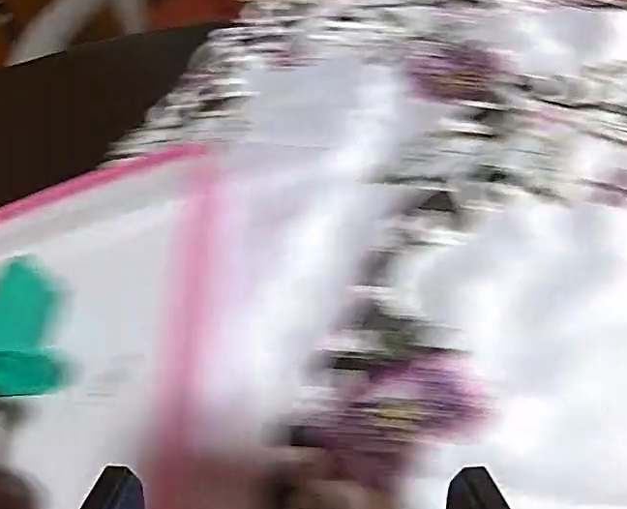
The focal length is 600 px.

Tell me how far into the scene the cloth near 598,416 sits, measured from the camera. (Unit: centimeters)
18.2 cm
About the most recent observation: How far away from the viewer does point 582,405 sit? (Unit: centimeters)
18.5 cm
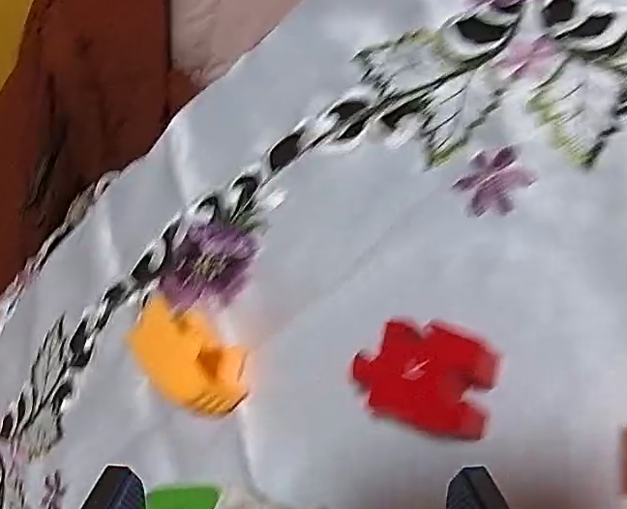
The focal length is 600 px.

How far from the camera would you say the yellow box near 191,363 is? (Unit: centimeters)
22.9 cm
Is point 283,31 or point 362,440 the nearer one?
point 362,440
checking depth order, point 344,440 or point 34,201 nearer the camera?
point 344,440
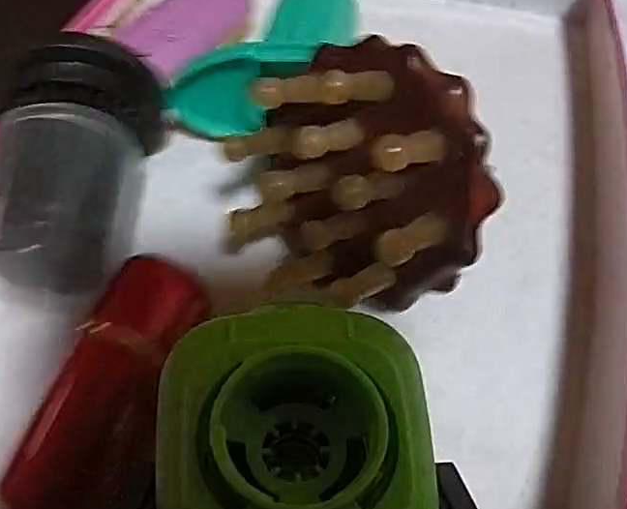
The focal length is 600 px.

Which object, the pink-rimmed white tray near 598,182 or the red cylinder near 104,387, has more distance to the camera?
the pink-rimmed white tray
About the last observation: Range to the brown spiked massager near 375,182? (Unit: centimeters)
12.0 cm
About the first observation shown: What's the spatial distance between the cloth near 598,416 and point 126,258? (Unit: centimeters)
22.7 cm
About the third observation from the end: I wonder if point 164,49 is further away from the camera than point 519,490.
yep
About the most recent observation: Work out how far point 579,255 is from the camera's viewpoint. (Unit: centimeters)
15.7 cm
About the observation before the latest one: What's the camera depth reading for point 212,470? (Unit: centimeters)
22.8 cm
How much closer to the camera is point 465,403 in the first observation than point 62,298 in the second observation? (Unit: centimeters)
17.2 cm
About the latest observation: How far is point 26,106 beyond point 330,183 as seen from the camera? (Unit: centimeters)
2.0 cm
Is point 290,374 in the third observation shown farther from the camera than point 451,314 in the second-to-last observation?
nope
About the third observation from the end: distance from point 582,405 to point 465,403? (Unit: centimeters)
4.2 cm
